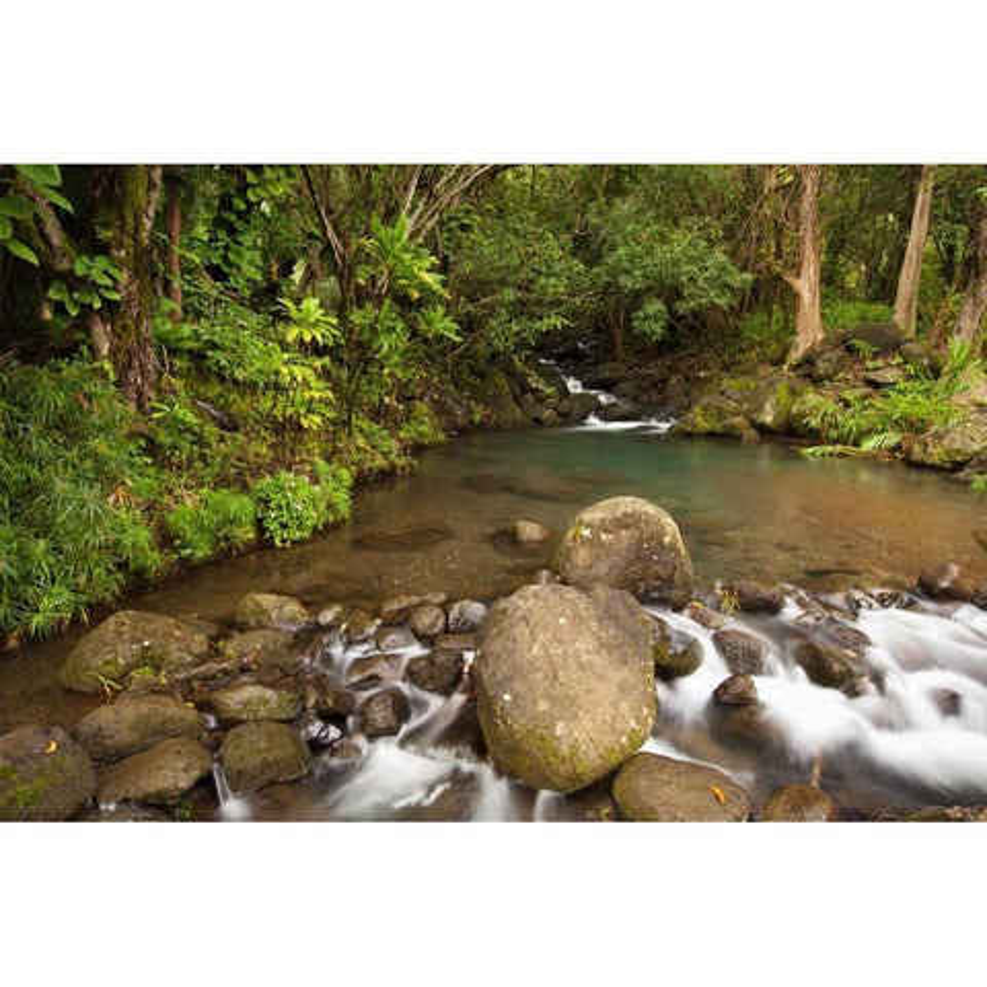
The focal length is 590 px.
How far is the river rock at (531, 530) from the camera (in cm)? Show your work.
Edges: (513, 532), (549, 532)
True span ≈ 39.3 cm
Span in the image = 549 - 513 = 36 px
Distance = focal length * true span / span in the image = 590 * 39.3 / 36 = 644.1 cm
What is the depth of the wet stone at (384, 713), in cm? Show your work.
Edges: (358, 713), (410, 713)
True span ≈ 31.0 cm
Span in the image = 410 - 358 = 52 px
Distance = focal length * true span / span in the image = 590 * 31.0 / 52 = 351.7 cm
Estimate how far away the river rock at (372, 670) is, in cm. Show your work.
Edges: (347, 670), (405, 666)
True span ≈ 39.0 cm
Span in the image = sqrt((405 - 347)^2 + (670 - 666)^2) = 58 px
Distance = focal length * true span / span in the image = 590 * 39.0 / 58 = 396.7 cm
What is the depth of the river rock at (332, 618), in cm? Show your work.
Edges: (315, 617), (345, 617)
True span ≈ 22.7 cm
Span in the image = 345 - 315 = 30 px
Distance = focal length * true span / span in the image = 590 * 22.7 / 30 = 446.4 cm
